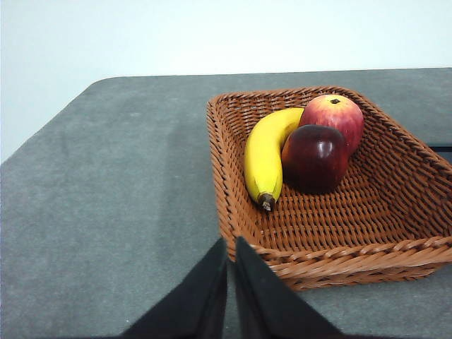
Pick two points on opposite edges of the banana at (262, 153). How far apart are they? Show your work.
Physical size ≈ 3.9 cm
Opposite edges: (245, 148), (280, 158)
Size in pixels = √((280 − 245)² + (158 − 148)²) = 36 px
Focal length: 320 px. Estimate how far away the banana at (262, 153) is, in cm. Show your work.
Depth = focal length × physical size / size in pixels = 320 × 3.9 / 36 = 34.7 cm
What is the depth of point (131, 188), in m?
0.363
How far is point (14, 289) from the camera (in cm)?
25.3
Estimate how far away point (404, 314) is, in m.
0.225
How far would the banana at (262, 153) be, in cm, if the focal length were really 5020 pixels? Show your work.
Depth = focal length × physical size / size in pixels = 5020 × 3.9 / 36 = 543.8 cm
